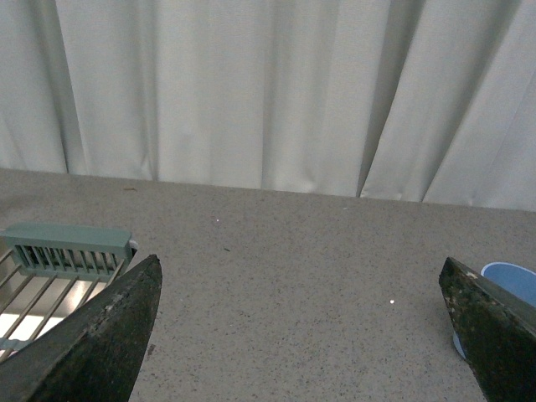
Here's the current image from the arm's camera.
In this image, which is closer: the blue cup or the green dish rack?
The blue cup.
